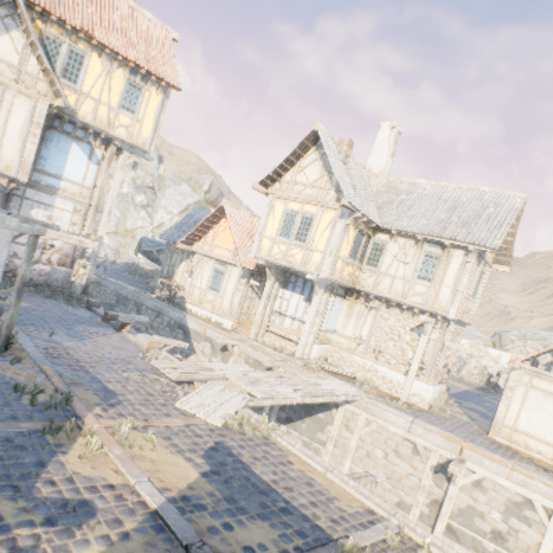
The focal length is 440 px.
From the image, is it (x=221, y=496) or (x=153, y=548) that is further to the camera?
(x=221, y=496)

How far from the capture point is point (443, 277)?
751 inches

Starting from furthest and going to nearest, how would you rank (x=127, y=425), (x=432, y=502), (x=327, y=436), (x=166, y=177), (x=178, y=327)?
(x=166, y=177) → (x=178, y=327) → (x=327, y=436) → (x=432, y=502) → (x=127, y=425)

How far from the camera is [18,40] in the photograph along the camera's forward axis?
50.3 ft

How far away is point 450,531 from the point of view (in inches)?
571

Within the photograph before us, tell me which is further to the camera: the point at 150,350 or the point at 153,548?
the point at 150,350

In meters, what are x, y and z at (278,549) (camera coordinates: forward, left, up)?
(6.01, -0.02, -3.79)

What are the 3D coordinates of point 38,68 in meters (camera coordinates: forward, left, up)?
(15.84, 8.55, 7.40)

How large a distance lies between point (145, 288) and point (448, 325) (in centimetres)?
1855

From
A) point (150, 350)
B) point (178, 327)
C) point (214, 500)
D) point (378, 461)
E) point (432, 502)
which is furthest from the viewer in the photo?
point (178, 327)

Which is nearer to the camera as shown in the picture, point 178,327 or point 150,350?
point 150,350

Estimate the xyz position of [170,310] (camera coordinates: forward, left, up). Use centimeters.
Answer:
(2300, 560, -183)

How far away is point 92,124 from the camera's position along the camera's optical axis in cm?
1775

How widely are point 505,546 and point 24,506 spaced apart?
14295 millimetres

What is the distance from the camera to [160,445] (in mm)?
7889

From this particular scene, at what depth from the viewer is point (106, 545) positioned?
5.00 m

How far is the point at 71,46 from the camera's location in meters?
16.7

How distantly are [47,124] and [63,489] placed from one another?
15579 mm

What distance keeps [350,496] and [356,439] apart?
858 centimetres

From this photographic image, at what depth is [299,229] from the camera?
1964 centimetres

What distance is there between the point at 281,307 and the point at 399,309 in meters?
5.56

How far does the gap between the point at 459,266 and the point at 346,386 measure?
702cm

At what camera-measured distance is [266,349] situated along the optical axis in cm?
1988
